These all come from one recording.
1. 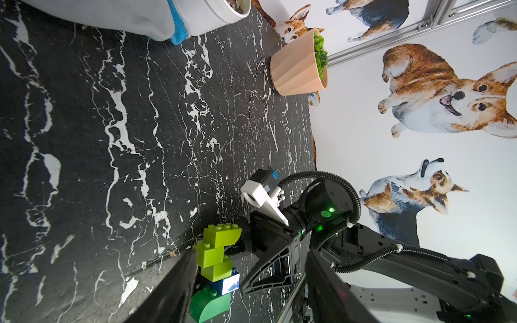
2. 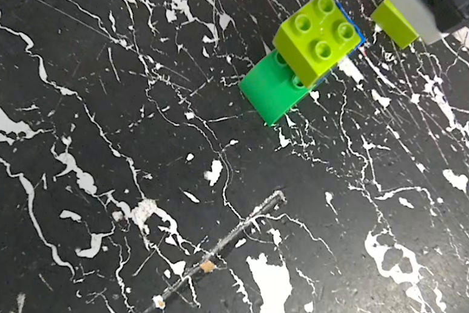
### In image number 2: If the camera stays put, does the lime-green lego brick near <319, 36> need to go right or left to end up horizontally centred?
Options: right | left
left

